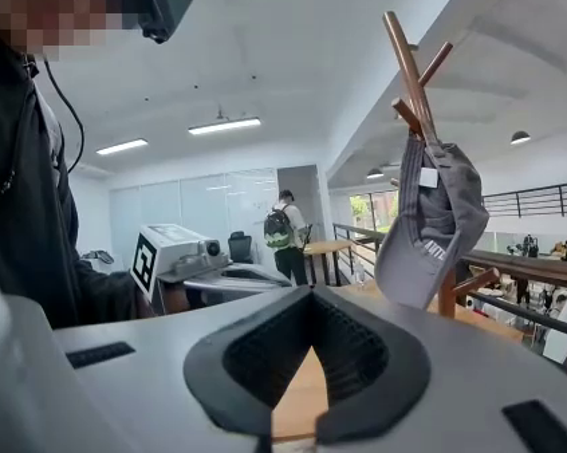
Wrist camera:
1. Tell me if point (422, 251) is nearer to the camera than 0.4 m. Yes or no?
Yes.
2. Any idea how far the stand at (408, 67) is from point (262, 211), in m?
3.832
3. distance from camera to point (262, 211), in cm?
406.5
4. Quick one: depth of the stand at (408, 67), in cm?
29.6
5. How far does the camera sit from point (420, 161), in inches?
10.9
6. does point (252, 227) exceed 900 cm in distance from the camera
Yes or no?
No.
